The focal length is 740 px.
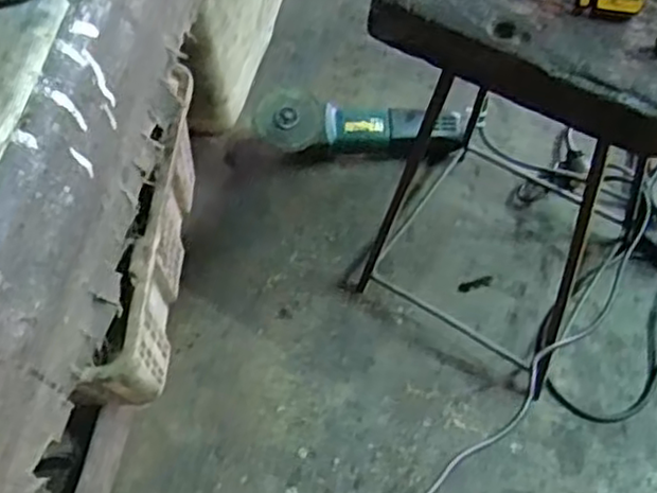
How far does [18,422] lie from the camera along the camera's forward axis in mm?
400

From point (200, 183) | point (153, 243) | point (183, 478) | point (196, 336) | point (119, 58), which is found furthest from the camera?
point (200, 183)

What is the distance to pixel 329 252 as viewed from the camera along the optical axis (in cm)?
100.7

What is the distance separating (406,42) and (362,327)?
1.508ft

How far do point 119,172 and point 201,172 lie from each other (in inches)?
22.57

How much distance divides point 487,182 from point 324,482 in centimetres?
47.2

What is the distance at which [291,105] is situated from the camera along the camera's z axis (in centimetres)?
98.4

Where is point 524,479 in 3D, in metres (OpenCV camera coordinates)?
(0.227, 0.270, 0.853)

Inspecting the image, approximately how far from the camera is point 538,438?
34.26 inches

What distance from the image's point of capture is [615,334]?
0.922 meters

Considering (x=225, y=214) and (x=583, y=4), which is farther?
(x=225, y=214)

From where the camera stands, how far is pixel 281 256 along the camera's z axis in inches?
39.65

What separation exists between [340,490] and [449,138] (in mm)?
486

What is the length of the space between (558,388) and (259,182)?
490 millimetres

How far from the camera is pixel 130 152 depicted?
0.504 metres

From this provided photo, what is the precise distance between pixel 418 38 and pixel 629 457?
0.581 m

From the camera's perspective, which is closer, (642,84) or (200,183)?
(642,84)

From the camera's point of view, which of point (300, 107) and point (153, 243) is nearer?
point (153, 243)

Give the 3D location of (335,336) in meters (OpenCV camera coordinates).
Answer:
(0.009, 0.115, 0.940)

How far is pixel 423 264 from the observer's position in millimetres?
991

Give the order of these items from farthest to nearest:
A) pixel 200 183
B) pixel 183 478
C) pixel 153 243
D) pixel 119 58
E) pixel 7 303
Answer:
1. pixel 200 183
2. pixel 183 478
3. pixel 153 243
4. pixel 119 58
5. pixel 7 303

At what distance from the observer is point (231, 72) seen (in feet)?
3.305

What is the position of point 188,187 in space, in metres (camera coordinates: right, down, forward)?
(-0.165, -0.070, 0.864)
